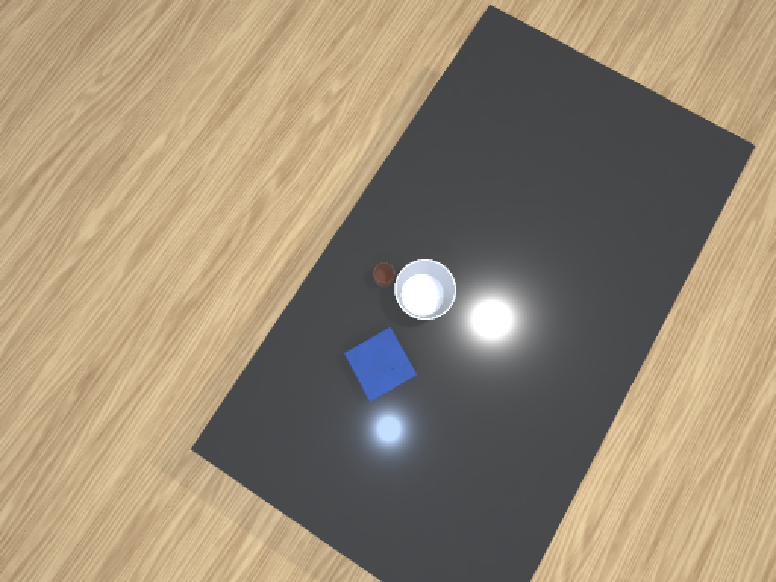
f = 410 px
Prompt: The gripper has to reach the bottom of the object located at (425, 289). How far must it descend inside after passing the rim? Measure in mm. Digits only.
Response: 88

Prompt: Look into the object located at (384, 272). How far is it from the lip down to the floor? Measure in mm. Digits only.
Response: 55

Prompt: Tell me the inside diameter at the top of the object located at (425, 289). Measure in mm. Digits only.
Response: 144

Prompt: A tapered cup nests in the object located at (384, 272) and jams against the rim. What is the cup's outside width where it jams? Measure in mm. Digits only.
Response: 51

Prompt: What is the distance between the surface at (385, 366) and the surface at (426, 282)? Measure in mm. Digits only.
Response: 250

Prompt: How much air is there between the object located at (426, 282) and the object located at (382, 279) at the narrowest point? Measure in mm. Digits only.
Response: 13

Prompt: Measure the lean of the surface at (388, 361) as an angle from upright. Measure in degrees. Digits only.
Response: 90

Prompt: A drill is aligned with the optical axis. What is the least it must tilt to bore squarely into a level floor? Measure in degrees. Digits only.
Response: 10

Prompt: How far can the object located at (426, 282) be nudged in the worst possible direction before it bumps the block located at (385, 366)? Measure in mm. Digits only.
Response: 53

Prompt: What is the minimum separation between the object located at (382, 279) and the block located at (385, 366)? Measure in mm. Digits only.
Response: 112

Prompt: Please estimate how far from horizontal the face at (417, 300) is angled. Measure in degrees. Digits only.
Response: 0

